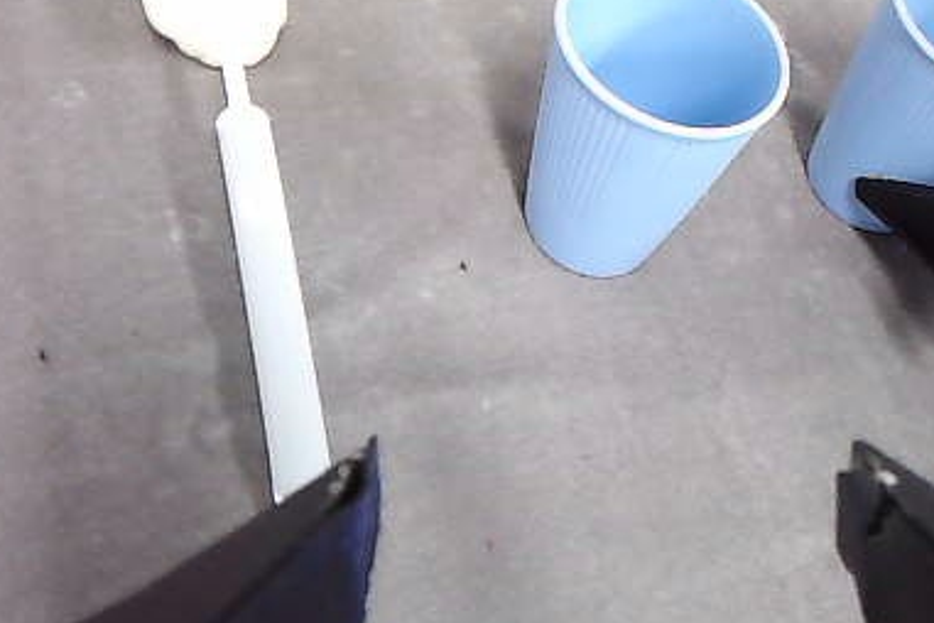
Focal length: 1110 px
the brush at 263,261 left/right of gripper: left
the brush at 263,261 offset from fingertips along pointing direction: 10.1 in
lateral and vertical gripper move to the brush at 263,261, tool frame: 4.8 in to the left, then 2.5 in down
